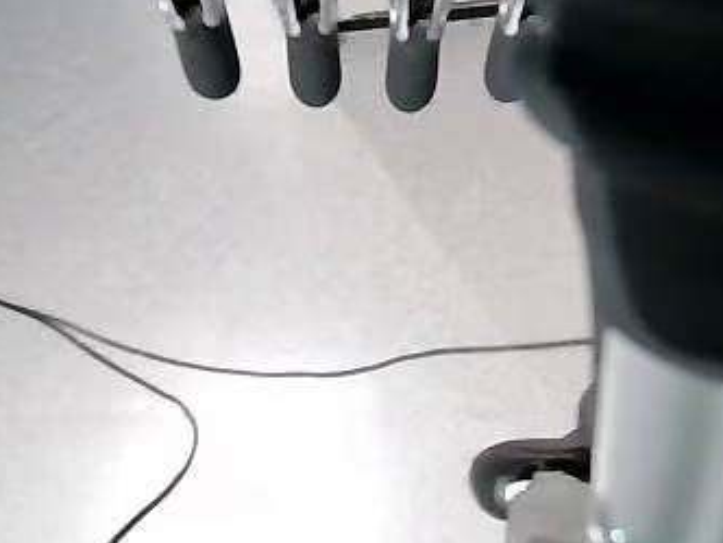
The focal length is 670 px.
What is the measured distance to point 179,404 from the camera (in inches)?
24.12

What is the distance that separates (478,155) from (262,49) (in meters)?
0.248

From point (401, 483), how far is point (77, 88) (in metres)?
0.523

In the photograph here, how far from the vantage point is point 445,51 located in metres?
0.662

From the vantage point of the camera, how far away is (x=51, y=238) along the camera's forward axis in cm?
68.1

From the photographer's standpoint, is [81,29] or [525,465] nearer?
[525,465]

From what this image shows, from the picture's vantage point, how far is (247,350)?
0.617 metres

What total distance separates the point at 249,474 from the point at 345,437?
0.093m

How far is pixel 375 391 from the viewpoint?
58.7cm

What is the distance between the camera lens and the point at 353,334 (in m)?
0.604

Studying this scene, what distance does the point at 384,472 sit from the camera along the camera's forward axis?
567 millimetres

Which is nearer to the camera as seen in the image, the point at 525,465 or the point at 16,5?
the point at 525,465

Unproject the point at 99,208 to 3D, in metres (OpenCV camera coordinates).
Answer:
(-0.263, -0.062, 0.681)

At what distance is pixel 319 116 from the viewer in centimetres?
66.8

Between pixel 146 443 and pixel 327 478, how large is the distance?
17.2 centimetres

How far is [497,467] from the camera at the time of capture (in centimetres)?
53.0

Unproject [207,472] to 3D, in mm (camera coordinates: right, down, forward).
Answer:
(-139, 182, 592)

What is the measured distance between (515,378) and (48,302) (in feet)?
1.492

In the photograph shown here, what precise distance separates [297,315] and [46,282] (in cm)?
25.9

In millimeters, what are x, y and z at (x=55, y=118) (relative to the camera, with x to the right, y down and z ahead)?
(-318, -156, 717)
